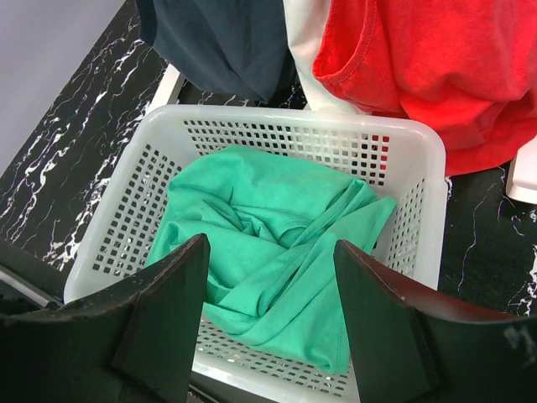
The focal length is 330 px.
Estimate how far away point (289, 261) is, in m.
0.31
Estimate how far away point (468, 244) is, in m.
0.35
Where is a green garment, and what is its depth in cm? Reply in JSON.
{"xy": [277, 243], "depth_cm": 32.9}
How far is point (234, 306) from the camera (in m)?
0.31
